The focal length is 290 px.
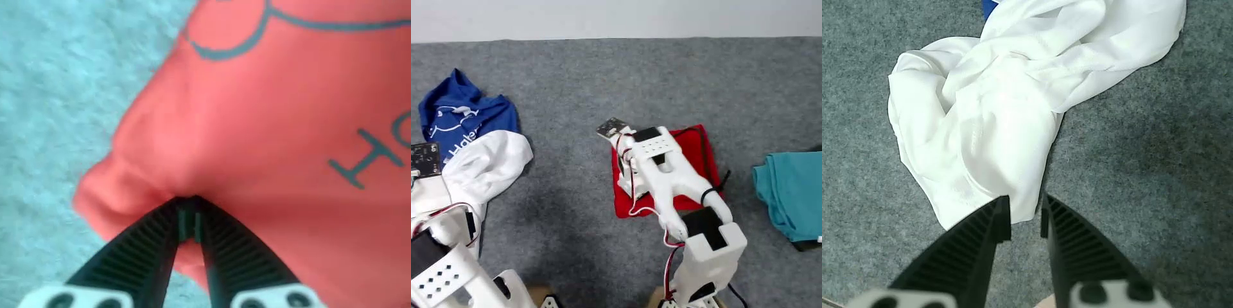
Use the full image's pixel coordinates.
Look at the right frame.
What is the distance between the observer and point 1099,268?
0.088 meters

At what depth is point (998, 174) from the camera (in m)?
0.213

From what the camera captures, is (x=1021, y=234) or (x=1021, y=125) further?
(x=1021, y=234)

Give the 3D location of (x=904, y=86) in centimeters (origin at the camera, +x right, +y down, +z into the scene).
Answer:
(-9.3, -5.2, 22.1)

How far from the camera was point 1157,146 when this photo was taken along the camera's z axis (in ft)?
0.751

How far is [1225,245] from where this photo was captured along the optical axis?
8.61 inches

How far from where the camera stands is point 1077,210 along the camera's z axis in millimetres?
235

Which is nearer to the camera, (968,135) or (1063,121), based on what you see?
(968,135)

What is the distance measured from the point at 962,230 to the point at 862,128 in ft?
0.720

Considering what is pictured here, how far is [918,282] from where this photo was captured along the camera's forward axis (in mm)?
82

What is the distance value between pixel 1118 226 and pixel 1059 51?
14.1cm

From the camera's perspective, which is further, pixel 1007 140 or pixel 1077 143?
pixel 1077 143

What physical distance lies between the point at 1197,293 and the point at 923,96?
0.255m

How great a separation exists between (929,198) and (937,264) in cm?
16.6

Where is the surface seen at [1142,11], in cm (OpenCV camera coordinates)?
(8.4, -10.3, 21.0)

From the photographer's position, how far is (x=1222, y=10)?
8.76 inches

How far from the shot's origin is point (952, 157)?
0.211m

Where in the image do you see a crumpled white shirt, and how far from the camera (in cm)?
(989, 115), 21.6 cm
